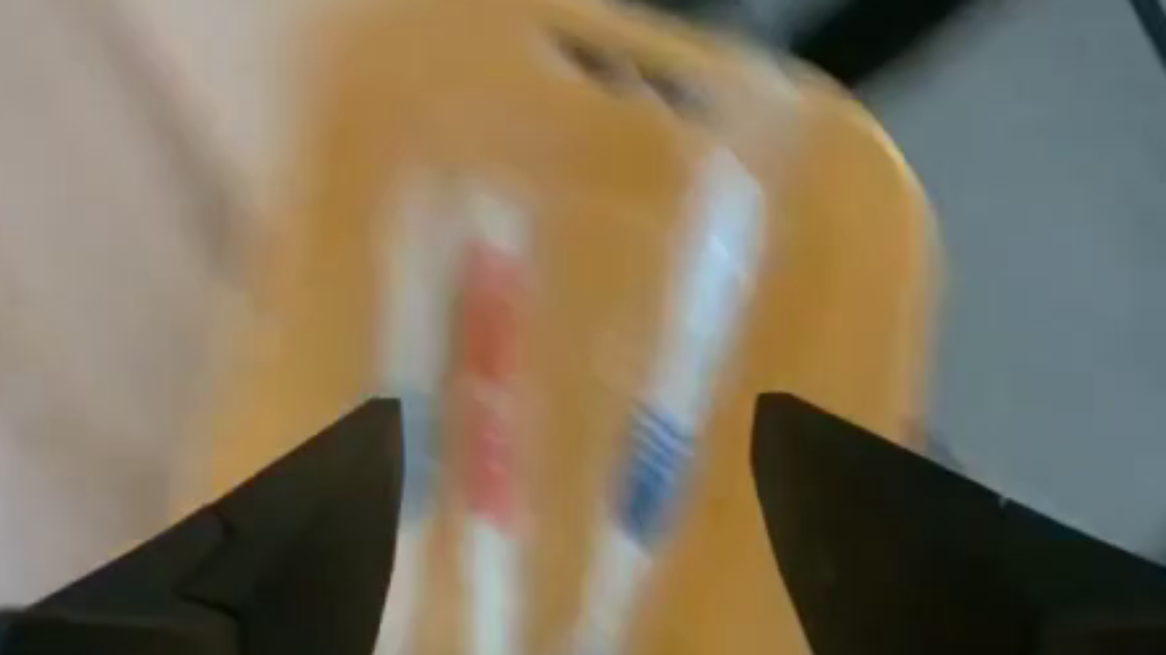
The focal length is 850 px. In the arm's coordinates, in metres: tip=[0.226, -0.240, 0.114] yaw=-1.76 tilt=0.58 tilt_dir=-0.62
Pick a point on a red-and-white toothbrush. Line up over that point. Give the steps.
Red-and-white toothbrush: at (486, 402)
Where the gripper would land: (437, 414)
Error right in the image ≈ 0.014 m
Error up in the image ≈ 0.003 m
Image right, in the arm's axes = (cos(yaw), sin(yaw)) = (cos(-1.76), sin(-1.76)) = (-0.188, -0.982)
Image up, in the arm's axes = (-sin(yaw), cos(yaw)) = (0.982, -0.188)
Move = error right * image right + error up * image up = 0.014 * (-0.188, -0.982) + 0.003 * (0.982, -0.188) = (0.000, -0.014) m
Target = tip + move = (0.226, -0.240) + (0.000, -0.014) = (0.226, -0.254) m
Length of the move = sqrt(0.000^2 + (-0.014)^2) = 0.014 m
Already lined up (within 0.02 m)? 0.014 < 0.02, so yes
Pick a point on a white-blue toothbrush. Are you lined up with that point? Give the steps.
White-blue toothbrush: at (677, 402)
Where the gripper would land: (437, 414)
Error right in the image ≈ 0.058 m
Error up in the image ≈ 0.002 m
Image right, in the arm's axes = (cos(yaw), sin(yaw)) = (cos(-1.76), sin(-1.76)) = (-0.188, -0.982)
Image up, in the arm's axes = (-sin(yaw), cos(yaw)) = (0.982, -0.188)
Move = error right * image right + error up * image up = 0.058 * (-0.188, -0.982) + 0.002 * (0.982, -0.188) = (-0.009, -0.057) m
Target = tip + move = (0.226, -0.240) + (-0.009, -0.057) = (0.217, -0.297) m
Length of the move = sqrt((-0.009)^2 + (-0.057)^2) = 0.058 m
Lined up (within 0.02 m)? 0.058 >= 0.02, so no
